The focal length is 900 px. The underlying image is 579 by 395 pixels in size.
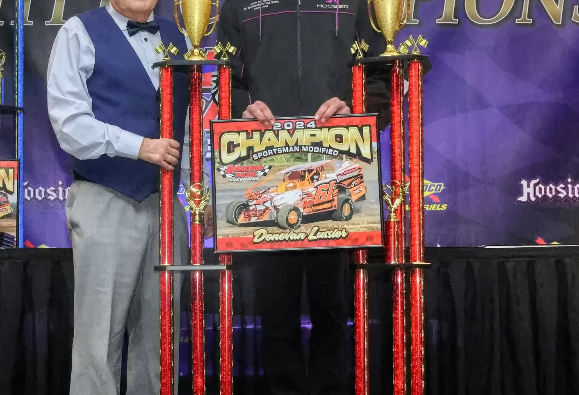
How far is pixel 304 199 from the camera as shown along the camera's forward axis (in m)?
2.28

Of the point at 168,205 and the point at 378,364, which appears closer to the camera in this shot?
the point at 168,205

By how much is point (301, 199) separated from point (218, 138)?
0.88ft

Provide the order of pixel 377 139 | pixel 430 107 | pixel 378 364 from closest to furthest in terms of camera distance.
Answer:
pixel 377 139
pixel 378 364
pixel 430 107

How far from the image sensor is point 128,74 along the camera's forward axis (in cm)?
250

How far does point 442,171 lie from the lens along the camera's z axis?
14.2ft

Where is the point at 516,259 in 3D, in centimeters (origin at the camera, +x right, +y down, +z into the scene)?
(76, 21, 309)

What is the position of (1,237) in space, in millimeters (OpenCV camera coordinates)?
(-1028, 143, 3150)

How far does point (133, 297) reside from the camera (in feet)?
8.55

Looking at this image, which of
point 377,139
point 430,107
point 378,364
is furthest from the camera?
point 430,107

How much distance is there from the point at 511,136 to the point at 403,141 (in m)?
2.07

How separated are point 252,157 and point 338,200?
245 millimetres

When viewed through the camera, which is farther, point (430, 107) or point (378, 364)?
point (430, 107)

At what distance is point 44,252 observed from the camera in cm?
296

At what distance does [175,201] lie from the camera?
8.08ft

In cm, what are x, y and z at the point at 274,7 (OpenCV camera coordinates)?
(-4, -56, 264)

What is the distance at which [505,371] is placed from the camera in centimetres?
307

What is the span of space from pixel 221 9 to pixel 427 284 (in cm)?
115

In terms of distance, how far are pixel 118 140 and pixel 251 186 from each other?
0.40 meters

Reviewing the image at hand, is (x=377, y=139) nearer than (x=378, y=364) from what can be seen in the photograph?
Yes

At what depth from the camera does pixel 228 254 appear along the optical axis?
240cm

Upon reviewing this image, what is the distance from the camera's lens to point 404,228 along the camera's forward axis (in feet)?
8.10

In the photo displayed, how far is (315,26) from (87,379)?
1190mm
